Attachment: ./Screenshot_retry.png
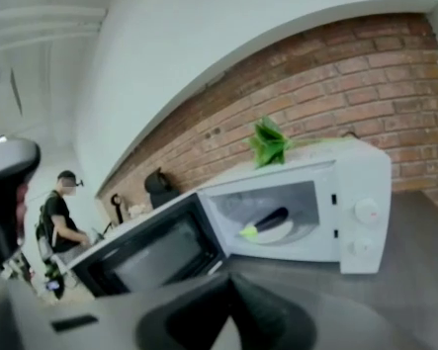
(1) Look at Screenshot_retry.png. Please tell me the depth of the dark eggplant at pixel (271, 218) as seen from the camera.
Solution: 40.6cm
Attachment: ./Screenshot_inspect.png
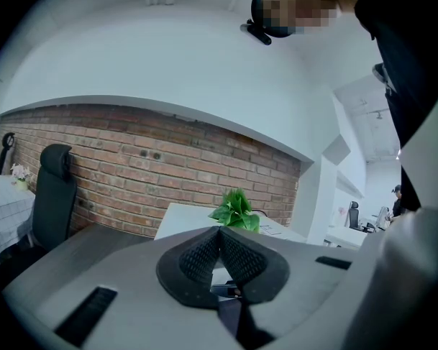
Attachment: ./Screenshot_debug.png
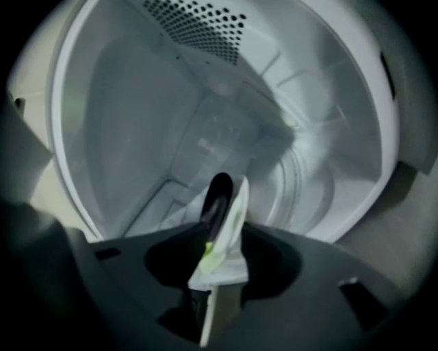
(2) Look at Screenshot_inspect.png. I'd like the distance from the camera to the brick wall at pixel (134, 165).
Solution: 46.2cm
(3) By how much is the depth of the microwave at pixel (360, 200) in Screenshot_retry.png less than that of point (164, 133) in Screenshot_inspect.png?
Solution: 33.1cm
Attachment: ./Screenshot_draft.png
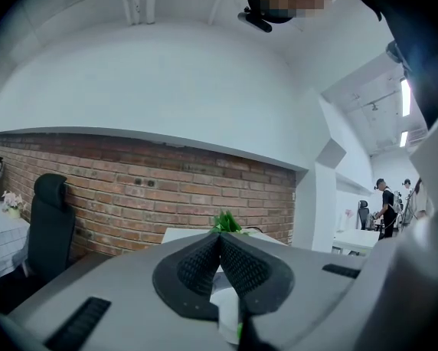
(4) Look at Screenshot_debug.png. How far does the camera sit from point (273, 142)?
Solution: 16.1cm
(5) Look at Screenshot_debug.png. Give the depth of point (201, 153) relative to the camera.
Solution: 27.8cm
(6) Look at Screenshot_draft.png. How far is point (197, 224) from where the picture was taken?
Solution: 59.5cm
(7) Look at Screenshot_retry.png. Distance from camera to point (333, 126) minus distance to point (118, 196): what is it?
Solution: -155.1cm
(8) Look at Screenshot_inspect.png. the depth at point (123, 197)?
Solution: 44.3cm
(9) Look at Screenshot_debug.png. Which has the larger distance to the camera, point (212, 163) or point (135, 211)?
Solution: point (212, 163)
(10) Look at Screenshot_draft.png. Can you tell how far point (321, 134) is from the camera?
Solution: 67.1cm
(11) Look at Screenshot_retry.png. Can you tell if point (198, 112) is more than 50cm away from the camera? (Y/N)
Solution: Y
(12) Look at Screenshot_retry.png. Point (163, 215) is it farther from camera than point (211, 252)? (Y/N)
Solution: N
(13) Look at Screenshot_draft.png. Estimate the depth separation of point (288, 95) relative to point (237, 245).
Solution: 76.5cm
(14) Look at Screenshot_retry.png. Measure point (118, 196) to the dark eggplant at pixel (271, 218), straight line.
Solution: 233.0cm
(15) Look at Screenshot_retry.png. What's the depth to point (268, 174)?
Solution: 28.1cm
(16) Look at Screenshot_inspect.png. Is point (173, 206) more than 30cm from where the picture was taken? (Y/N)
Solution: Y
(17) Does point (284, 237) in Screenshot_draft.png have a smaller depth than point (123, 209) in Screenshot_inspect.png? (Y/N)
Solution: N
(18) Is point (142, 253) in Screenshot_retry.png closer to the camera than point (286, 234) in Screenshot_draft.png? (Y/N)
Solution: Y
